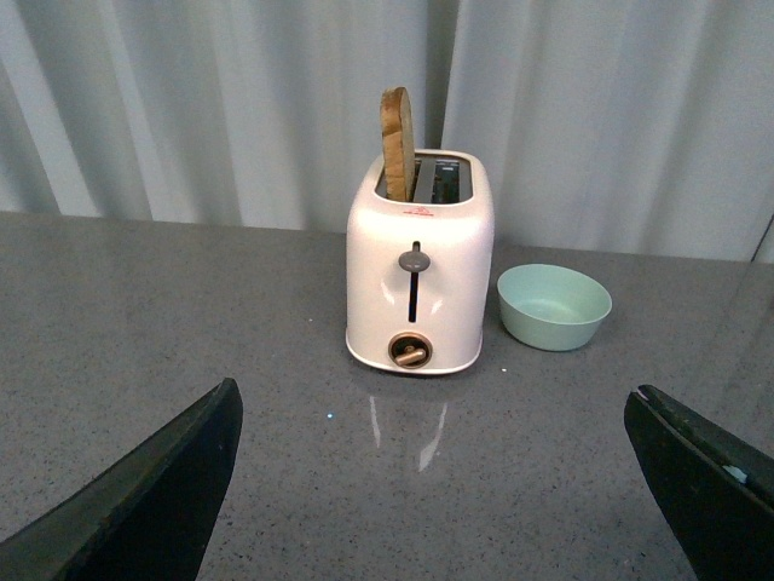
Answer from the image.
Am I right that the toaster is wider than 29 cm? Answer yes or no.
Answer:
No.
What's the range from the camera to the mint-green bowl? Report lengths in centimetres.
Answer:
57.1 cm.
How far should the jaws open to grab the mint-green bowl? Report lengths in centimetres.
Answer:
11.3 cm.
Depth estimate for the toaster, please. Report lengths in centimetres.
Answer:
36.5 cm.
